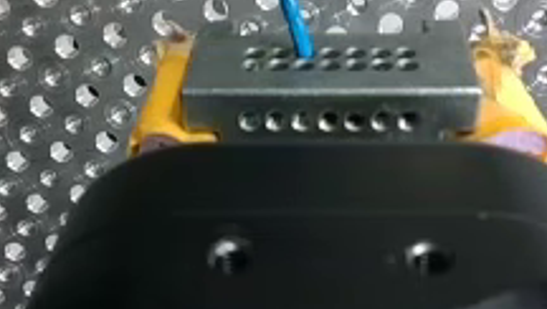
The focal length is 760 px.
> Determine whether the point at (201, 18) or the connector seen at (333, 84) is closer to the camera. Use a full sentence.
Of the point at (201, 18) and the connector seen at (333, 84), the one in front from the camera's view is the connector seen at (333, 84).
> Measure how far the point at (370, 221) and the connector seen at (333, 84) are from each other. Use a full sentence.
The vector from the point at (370, 221) to the connector seen at (333, 84) has a length of 3.7 centimetres.
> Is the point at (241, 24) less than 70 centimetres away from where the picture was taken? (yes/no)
Yes
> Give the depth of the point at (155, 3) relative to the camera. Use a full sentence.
Along the camera's viewing axis, the point at (155, 3) is 28.2 centimetres out.
